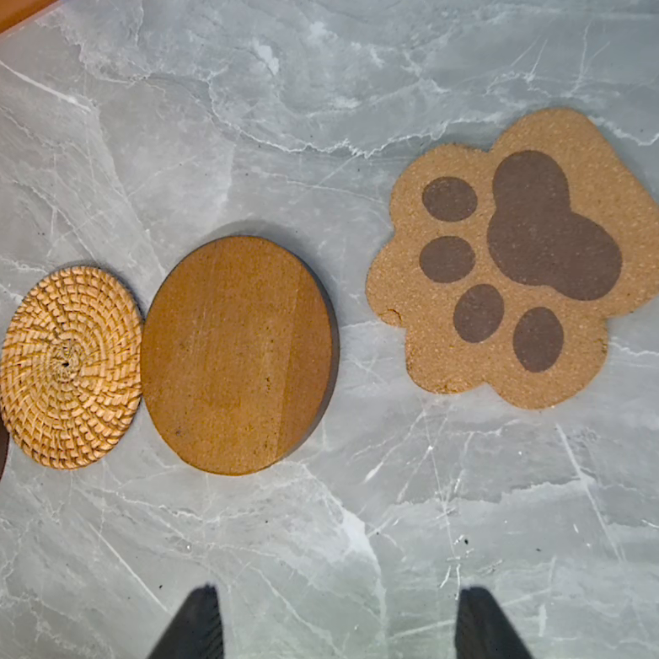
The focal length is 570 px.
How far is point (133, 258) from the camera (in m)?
0.325
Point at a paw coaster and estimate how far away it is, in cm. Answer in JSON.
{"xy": [533, 243], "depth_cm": 24.1}
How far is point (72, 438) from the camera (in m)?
0.314
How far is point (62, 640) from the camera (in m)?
0.304
